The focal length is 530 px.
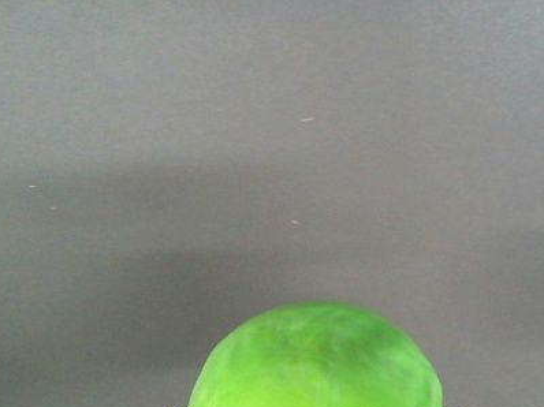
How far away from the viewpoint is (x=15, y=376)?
383mm

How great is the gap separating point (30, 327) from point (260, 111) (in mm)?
214

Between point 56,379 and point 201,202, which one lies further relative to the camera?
point 56,379

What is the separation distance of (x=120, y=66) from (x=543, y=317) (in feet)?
0.982

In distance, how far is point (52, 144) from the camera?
0.332 m

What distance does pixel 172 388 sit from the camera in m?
0.371

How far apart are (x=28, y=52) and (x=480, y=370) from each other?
1.109ft

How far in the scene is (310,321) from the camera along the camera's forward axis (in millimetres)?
140

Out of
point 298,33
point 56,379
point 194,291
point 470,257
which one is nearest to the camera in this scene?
point 298,33

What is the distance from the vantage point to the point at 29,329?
37.1cm

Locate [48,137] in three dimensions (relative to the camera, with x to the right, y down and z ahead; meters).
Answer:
(-0.129, -0.038, 0.331)

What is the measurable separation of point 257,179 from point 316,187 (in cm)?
3.5

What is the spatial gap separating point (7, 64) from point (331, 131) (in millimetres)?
184

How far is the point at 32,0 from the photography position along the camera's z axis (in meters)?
0.311

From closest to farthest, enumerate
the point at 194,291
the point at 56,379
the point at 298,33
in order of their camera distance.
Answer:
the point at 298,33, the point at 194,291, the point at 56,379

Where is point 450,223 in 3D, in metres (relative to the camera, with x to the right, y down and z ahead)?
(0.109, 0.012, 0.313)

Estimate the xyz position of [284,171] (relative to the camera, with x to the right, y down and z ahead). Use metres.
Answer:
(0.008, -0.019, 0.318)

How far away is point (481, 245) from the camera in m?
0.314

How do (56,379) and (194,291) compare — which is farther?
(56,379)

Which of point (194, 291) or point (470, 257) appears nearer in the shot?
point (470, 257)

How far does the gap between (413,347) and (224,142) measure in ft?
0.674

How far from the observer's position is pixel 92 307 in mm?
360

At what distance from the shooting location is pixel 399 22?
287 mm
